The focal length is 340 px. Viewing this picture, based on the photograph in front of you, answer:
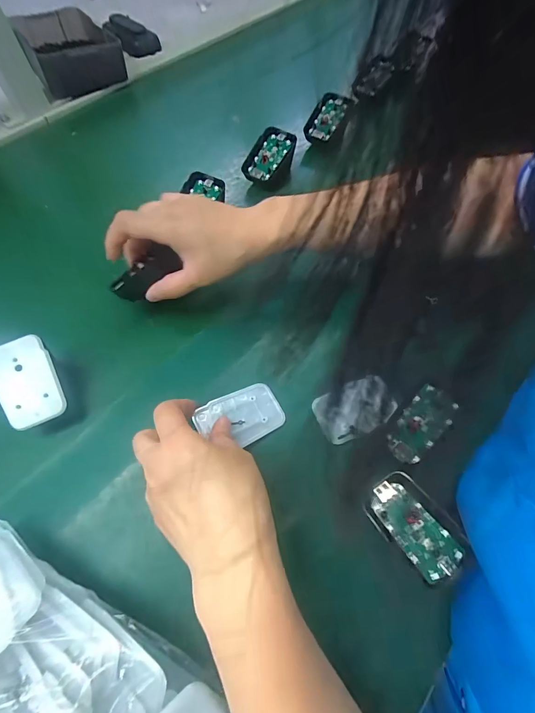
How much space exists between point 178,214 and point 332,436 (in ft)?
0.708

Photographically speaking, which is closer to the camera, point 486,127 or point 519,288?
point 519,288

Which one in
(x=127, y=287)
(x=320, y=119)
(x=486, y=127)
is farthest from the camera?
(x=486, y=127)

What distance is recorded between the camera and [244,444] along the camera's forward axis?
0.271m

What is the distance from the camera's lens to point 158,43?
1.815ft

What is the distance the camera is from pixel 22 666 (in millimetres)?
180

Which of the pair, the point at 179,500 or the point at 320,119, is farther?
the point at 320,119

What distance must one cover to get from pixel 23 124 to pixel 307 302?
1.487 ft

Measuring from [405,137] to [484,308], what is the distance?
0.368 meters

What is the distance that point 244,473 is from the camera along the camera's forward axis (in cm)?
19.5

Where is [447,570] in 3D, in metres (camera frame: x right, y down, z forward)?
(0.113, 0.134, 0.211)

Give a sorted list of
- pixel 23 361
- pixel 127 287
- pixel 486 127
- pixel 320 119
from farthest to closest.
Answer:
1. pixel 486 127
2. pixel 320 119
3. pixel 127 287
4. pixel 23 361

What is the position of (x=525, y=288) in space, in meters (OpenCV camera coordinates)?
(0.212, -0.056, 0.280)

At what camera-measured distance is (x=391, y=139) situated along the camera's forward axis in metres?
0.515

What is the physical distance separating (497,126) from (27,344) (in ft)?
2.371

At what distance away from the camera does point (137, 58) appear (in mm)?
541

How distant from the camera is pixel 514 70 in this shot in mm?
508

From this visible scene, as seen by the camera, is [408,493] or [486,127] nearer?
[408,493]

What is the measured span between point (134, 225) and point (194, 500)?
208 millimetres

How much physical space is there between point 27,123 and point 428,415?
23.67 inches

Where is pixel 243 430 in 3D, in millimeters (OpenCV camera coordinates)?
(-20, 60, 276)

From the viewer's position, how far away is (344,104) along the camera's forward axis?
454 mm

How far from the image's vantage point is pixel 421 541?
0.227 m
